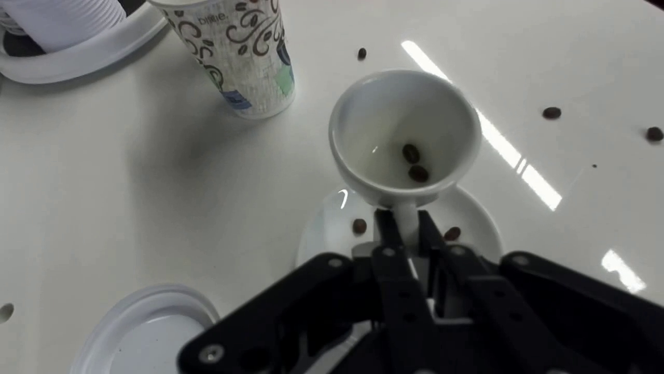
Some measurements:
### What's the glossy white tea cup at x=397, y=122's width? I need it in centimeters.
The breadth of the glossy white tea cup at x=397, y=122 is about 6.2 cm.

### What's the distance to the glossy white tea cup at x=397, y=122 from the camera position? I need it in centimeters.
The depth of the glossy white tea cup at x=397, y=122 is 18.6 cm.

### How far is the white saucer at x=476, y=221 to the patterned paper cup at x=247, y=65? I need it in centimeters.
The 3D distance between the white saucer and the patterned paper cup at x=247, y=65 comes to 18.5 cm.

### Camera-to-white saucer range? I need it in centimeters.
Looking through the camera, the white saucer is about 23.2 cm away.

